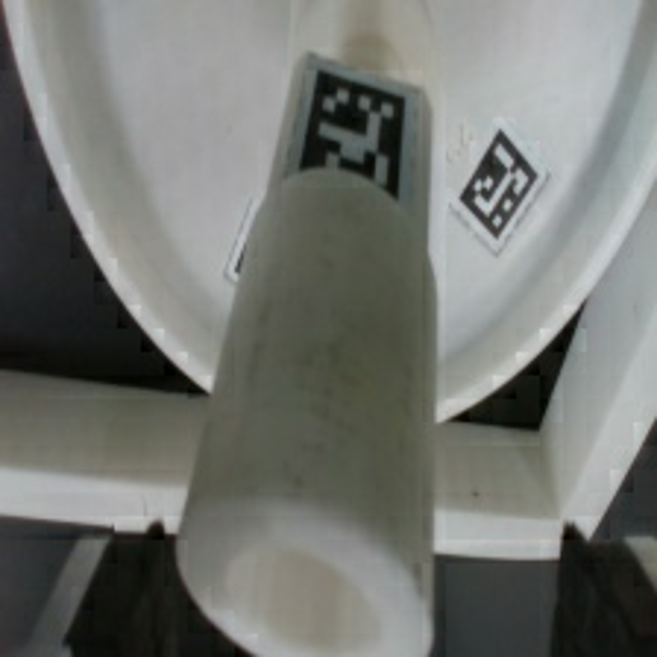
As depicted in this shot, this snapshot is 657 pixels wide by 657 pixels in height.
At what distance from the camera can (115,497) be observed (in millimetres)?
197

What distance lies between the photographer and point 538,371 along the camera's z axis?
213mm

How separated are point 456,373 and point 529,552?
0.199 feet

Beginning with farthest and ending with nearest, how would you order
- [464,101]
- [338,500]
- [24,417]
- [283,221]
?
[24,417] > [464,101] > [283,221] > [338,500]

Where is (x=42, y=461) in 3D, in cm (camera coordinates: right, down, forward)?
(-12.3, 3.3, 19.6)

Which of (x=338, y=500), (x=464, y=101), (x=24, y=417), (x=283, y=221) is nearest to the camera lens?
(x=338, y=500)

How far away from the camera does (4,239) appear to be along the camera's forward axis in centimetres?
17.8

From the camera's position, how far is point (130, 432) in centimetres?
20.3

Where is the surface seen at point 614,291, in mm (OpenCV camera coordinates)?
(107, -7, 177)

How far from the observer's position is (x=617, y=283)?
0.175m

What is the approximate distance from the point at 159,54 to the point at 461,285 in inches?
4.83

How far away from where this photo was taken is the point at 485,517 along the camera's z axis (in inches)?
8.01

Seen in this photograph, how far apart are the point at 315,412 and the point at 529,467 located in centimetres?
17.1

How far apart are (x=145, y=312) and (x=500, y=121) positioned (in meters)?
0.134

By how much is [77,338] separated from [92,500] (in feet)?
0.129

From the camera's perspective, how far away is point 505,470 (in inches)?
8.28

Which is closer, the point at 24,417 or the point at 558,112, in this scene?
the point at 558,112

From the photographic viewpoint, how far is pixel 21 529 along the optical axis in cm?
25.3

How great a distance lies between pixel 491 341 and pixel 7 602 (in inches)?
11.62

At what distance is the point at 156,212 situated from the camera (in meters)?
0.171

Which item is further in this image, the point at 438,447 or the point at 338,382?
the point at 438,447

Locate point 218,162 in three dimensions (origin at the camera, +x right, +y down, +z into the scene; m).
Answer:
(-0.041, -0.032, 0.164)

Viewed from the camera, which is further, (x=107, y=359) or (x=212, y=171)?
(x=107, y=359)
